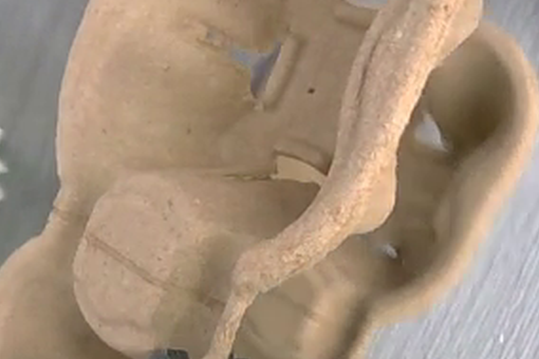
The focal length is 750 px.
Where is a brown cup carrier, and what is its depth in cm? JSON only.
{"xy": [268, 215], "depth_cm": 15.7}
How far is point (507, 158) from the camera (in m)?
0.171
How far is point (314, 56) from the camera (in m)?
0.184
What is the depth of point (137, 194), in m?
0.159
